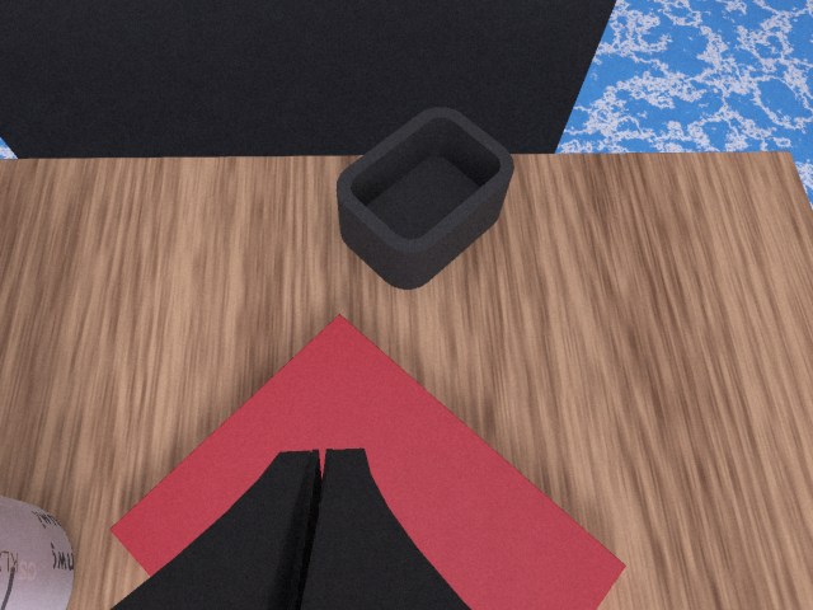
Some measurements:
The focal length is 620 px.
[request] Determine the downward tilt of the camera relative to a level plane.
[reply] 65°.
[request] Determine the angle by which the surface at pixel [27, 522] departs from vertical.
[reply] 0°.
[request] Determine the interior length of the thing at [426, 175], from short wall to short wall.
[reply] 66 millimeters.
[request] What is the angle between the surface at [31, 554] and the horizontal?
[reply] 90°.
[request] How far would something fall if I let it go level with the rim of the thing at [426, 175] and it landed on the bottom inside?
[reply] 30 millimeters.
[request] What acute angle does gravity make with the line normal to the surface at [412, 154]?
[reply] 90°.
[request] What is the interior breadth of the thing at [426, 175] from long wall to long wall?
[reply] 44 millimeters.
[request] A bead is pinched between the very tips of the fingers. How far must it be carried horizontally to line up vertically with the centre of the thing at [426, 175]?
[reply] 165 millimeters.
